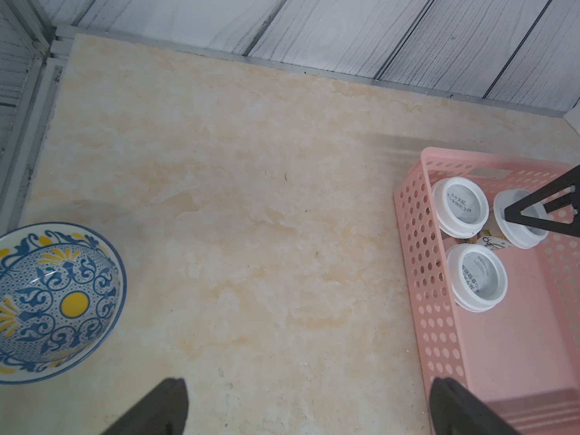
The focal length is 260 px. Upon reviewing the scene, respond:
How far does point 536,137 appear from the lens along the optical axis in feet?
1.637

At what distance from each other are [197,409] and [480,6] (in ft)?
1.998

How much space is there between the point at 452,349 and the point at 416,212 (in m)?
0.146

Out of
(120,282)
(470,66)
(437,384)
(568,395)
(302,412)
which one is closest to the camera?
(437,384)

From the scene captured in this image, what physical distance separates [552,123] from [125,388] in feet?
2.658

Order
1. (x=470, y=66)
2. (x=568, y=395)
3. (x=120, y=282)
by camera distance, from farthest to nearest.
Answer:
(x=470, y=66) > (x=568, y=395) > (x=120, y=282)

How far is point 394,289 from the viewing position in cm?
32.9

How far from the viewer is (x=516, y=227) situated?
288 mm

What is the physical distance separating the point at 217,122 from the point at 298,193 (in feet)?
0.479

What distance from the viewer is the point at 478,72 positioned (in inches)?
18.82

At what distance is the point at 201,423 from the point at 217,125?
0.326m

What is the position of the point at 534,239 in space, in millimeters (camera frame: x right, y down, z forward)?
(277, 23, 285)

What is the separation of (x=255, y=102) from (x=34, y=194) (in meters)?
0.281

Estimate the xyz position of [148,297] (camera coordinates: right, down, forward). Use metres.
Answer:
(-0.147, 0.080, 0.276)

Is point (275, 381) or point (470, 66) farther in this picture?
point (470, 66)

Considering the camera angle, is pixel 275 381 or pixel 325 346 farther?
pixel 325 346

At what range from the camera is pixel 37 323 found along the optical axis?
24.3 cm

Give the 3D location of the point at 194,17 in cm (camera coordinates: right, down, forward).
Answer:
(-13.3, -26.0, 39.2)

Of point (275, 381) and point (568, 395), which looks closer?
point (275, 381)

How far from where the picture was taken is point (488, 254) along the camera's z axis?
0.928ft

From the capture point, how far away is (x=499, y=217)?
0.296 meters

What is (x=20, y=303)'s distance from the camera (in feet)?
0.793

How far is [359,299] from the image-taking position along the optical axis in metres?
0.316
